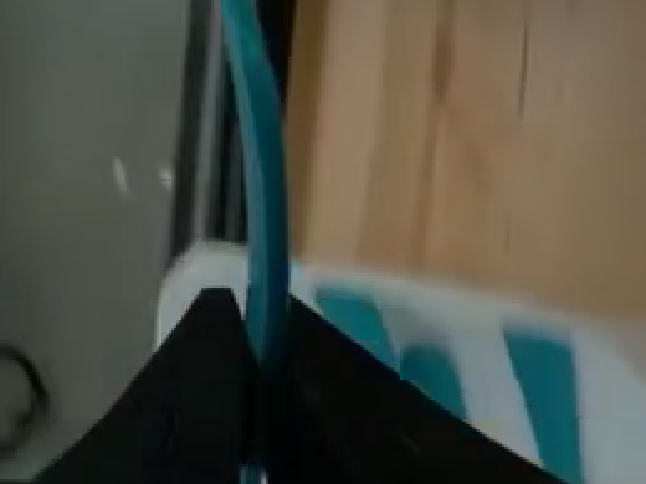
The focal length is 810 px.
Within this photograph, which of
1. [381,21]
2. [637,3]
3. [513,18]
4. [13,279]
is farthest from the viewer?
[13,279]

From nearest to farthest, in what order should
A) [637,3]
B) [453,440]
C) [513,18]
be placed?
[453,440], [637,3], [513,18]

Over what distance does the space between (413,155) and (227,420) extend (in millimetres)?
207

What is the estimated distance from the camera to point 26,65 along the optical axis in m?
2.026

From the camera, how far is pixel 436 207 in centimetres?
26.4

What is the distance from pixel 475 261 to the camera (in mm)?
256

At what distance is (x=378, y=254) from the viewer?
0.279 meters

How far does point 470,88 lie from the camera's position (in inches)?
10.05

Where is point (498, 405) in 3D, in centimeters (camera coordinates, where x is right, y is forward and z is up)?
(4.9, 24.7, -4.7)

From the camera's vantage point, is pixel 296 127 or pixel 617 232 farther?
pixel 296 127

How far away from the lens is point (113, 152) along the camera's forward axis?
1.782m

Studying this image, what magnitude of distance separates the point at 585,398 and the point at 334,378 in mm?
168

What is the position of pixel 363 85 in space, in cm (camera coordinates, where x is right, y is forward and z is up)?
(1.3, 28.1, 5.4)

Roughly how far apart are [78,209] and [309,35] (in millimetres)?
1683

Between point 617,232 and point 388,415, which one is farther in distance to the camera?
point 617,232

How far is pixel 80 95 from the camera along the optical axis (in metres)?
1.861

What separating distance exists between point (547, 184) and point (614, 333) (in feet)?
0.145

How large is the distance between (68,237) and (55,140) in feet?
0.827

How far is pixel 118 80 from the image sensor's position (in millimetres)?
1763

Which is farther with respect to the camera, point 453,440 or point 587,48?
point 587,48

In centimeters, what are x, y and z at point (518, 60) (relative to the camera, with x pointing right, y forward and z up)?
(5.6, 24.5, 5.3)

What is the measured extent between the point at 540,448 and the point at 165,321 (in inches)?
4.34

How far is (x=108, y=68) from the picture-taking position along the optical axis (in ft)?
5.878
